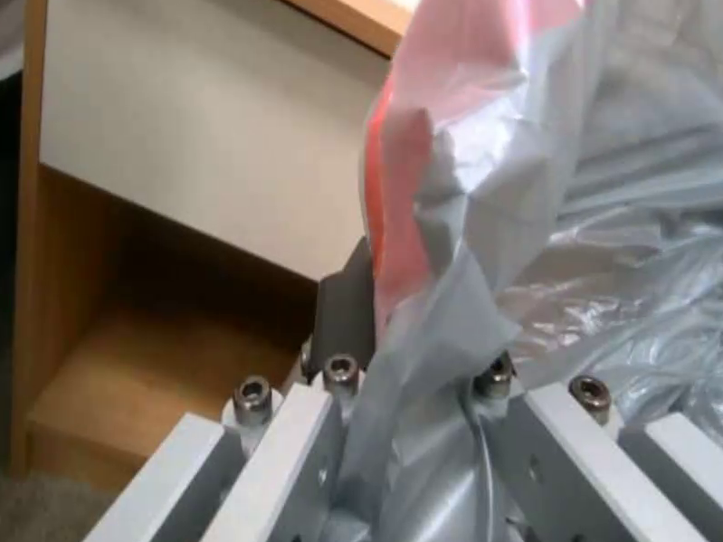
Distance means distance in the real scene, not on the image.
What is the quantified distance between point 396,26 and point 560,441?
24.3 cm

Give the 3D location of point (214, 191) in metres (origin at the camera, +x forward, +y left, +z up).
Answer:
(0.323, 0.109, 0.044)

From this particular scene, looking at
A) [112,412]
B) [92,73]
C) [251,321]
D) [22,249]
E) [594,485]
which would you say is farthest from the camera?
[251,321]

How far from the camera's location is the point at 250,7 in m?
0.279

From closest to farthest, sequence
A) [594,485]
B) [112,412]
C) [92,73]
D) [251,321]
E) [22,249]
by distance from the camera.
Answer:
[594,485], [92,73], [22,249], [112,412], [251,321]

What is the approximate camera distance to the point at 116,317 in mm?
533

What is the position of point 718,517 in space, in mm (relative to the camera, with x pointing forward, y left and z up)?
(68, -53, -28)

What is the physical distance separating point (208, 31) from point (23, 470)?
401 mm

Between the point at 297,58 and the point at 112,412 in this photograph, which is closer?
the point at 297,58

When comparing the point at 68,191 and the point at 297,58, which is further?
the point at 68,191

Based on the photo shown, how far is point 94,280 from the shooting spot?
0.493m

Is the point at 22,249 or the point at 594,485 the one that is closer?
the point at 594,485

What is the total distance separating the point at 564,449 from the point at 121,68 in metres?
0.315

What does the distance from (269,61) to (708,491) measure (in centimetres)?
28.4

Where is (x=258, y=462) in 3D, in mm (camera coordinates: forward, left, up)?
(76, 18, -25)

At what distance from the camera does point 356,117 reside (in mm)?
310

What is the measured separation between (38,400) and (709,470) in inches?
20.63

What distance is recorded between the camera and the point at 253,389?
99 millimetres

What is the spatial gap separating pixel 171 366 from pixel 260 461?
0.494 meters

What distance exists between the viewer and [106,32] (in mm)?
280

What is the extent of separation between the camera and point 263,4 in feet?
0.912

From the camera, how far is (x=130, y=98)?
0.970ft

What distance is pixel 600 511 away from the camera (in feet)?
0.224
